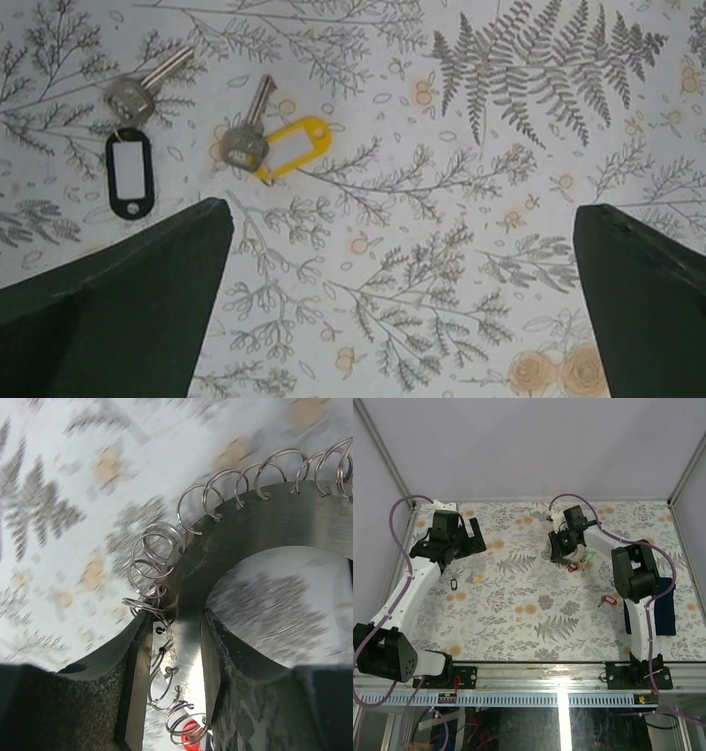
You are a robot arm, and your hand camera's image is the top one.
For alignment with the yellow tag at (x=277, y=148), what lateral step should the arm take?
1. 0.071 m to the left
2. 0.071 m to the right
1
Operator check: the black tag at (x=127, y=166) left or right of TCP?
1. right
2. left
2
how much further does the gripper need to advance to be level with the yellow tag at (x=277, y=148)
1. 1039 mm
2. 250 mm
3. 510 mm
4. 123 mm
4
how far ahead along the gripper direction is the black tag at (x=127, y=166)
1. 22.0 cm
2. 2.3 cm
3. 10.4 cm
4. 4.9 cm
3
